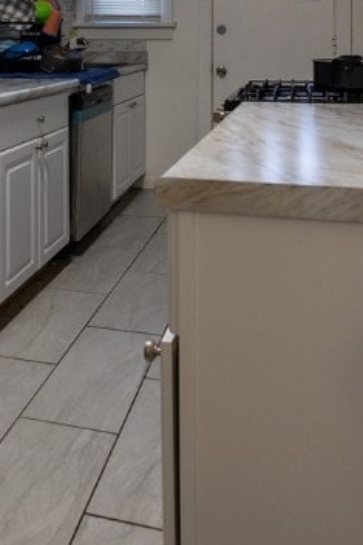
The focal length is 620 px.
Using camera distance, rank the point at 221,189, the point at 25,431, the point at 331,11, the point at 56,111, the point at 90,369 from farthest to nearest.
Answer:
1. the point at 331,11
2. the point at 56,111
3. the point at 90,369
4. the point at 25,431
5. the point at 221,189

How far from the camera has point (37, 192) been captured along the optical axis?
8.50 feet

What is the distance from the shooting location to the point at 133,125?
400cm

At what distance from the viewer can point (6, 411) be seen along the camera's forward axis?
6.24 ft

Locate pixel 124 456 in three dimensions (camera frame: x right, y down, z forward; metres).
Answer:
(-0.15, 0.46, 1.74)

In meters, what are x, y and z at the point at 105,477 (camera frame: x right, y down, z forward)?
(-0.19, 0.49, 1.66)

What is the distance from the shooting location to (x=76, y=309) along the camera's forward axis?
2.58 meters

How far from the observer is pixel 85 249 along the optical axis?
3264 mm

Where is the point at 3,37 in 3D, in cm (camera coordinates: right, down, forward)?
(-97, -127, 315)

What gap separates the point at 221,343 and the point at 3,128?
1753 millimetres

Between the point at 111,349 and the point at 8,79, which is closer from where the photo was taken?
the point at 111,349

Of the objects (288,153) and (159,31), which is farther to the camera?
(159,31)

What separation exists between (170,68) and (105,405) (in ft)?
9.33

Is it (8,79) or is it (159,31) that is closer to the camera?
(8,79)

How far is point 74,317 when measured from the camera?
2.51 metres

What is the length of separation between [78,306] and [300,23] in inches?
97.8

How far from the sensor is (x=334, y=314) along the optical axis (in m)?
0.68

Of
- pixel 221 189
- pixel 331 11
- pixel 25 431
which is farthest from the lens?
pixel 331 11

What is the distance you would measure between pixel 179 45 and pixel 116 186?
1171 mm

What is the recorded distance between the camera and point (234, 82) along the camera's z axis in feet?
13.3

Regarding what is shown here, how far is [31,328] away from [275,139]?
67.4 inches

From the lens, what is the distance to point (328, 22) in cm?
382

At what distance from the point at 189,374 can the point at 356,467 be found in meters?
0.20
